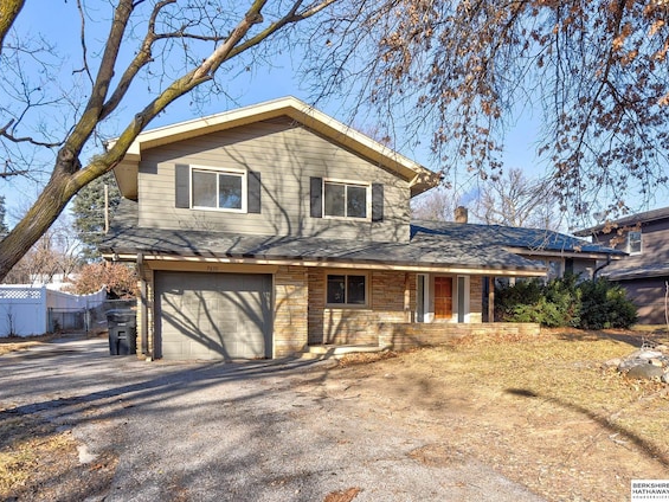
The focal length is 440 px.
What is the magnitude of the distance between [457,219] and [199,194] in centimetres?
1277

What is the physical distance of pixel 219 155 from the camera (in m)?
11.1

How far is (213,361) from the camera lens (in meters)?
10.5

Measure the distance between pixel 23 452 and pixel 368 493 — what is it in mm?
3394

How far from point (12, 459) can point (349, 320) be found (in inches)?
333

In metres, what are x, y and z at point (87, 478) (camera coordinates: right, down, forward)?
(-2.13, 1.96, 3.81)

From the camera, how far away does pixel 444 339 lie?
11.1 metres

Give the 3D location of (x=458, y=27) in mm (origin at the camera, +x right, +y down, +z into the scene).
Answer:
(1775, -3185, 6265)

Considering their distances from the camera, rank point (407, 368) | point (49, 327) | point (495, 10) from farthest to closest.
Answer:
point (49, 327) > point (407, 368) > point (495, 10)

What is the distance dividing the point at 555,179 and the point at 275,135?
7.04m

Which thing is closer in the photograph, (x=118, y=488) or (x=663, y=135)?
(x=118, y=488)

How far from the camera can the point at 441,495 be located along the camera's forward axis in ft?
11.2

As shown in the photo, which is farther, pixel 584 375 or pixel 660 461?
pixel 584 375

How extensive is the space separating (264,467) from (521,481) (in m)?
2.23

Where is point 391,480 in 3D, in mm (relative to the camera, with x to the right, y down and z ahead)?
(479, 1926, 3696)

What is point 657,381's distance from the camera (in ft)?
19.6

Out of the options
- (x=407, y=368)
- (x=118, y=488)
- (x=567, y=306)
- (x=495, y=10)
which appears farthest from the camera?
(x=567, y=306)

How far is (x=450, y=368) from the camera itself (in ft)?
27.2

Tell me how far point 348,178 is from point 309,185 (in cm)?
114

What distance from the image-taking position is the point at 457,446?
14.9 feet

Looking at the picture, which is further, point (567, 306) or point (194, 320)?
point (567, 306)

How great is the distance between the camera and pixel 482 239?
50.4ft

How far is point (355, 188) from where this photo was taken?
12230 millimetres
